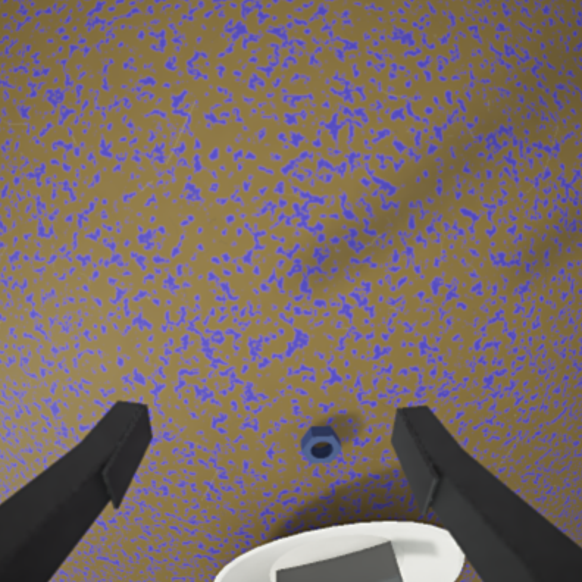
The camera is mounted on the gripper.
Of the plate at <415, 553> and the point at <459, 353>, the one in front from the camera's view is the point at <459, 353>.
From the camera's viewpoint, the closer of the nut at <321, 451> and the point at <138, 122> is the point at <138, 122>.
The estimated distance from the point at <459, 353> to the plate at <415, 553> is 140mm.
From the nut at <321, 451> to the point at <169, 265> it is 108mm.
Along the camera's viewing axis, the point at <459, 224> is 143mm out.
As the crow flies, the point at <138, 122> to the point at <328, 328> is 113mm.
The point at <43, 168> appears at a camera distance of 128mm.
